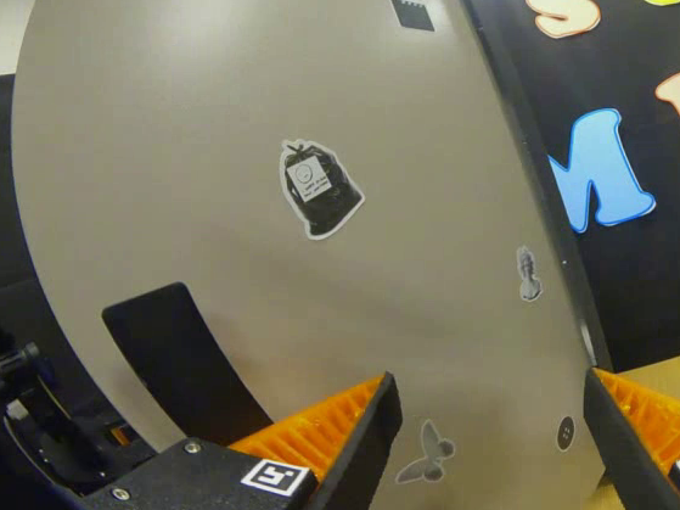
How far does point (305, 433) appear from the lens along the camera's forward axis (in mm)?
108

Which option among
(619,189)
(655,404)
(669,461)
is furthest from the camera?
(619,189)

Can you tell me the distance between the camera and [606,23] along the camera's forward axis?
70.0 cm

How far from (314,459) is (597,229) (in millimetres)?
863

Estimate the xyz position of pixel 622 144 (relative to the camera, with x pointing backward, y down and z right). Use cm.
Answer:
(-69.3, -28.4, 63.7)

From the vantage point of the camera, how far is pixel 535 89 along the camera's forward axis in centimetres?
82.0

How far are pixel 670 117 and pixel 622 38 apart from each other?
11.98 inches

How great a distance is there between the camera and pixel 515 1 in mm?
845

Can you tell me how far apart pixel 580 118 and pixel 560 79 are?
0.470 feet

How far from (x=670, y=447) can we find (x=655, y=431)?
0.034 ft

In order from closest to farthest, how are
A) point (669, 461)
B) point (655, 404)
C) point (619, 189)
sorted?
point (669, 461), point (655, 404), point (619, 189)

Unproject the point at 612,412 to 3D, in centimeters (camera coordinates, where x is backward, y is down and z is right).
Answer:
(-9.4, 6.2, 7.9)

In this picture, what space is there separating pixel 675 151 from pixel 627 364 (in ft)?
1.96

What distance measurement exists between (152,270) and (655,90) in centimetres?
105.6

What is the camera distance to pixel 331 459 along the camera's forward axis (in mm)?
95

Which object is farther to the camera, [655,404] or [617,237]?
[617,237]

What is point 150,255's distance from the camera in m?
0.15

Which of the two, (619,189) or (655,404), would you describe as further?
(619,189)

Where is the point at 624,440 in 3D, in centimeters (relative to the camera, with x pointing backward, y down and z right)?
(-8.0, 6.6, 7.3)

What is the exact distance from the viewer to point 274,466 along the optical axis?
3.33 inches

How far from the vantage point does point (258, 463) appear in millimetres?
86

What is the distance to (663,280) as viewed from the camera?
64.7 cm
